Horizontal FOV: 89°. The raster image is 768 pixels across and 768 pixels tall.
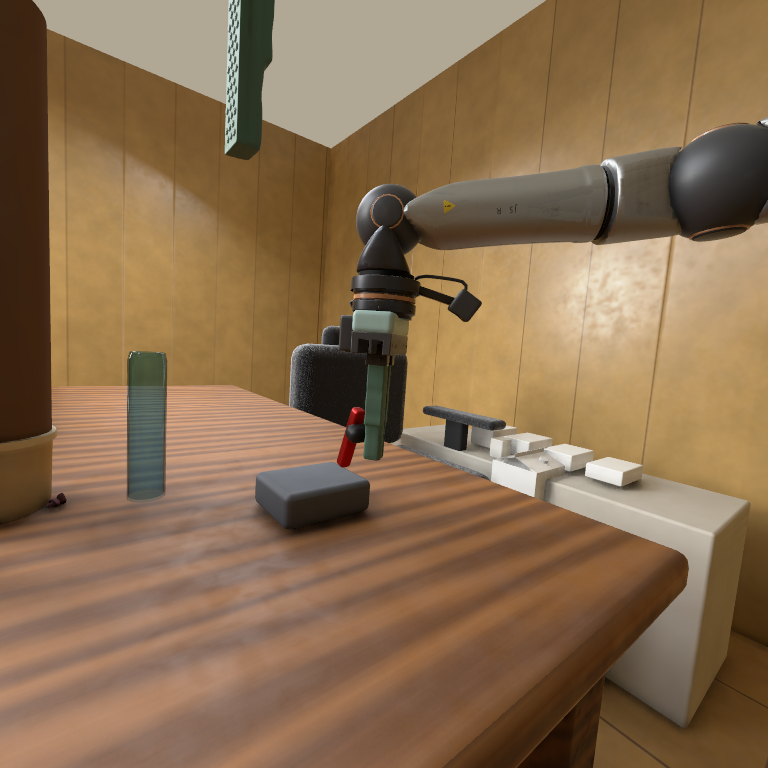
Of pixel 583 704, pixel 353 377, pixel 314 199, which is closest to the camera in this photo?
pixel 583 704

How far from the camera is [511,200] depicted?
1.136ft

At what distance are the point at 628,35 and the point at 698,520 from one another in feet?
6.65

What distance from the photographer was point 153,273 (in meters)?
2.95

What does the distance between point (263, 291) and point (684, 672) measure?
136.01 inches

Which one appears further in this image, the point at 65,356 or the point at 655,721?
the point at 65,356

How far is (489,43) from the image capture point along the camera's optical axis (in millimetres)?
2301

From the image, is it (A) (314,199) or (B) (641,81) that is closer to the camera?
(B) (641,81)

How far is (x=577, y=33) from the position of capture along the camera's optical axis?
1901 mm

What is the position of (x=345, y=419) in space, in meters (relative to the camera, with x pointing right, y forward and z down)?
(-0.158, 1.607, 0.145)

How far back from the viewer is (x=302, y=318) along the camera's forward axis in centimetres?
373.8

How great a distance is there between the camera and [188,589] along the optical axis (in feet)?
1.10

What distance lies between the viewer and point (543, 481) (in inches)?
53.01

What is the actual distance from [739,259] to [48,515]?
205.5 centimetres

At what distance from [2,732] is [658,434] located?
1.98 meters

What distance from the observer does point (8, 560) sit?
35.9 centimetres

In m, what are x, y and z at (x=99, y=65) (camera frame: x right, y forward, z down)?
(-1.902, 2.623, -2.130)

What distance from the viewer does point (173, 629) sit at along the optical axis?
28.9cm

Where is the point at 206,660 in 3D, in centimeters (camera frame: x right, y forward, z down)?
(-11.9, 26.4, 18.6)

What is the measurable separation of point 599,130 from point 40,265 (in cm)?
222.2

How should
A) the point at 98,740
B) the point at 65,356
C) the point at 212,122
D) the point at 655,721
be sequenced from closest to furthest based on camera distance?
1. the point at 98,740
2. the point at 655,721
3. the point at 65,356
4. the point at 212,122

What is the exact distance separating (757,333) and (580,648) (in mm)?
1668

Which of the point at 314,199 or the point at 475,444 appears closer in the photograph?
the point at 475,444
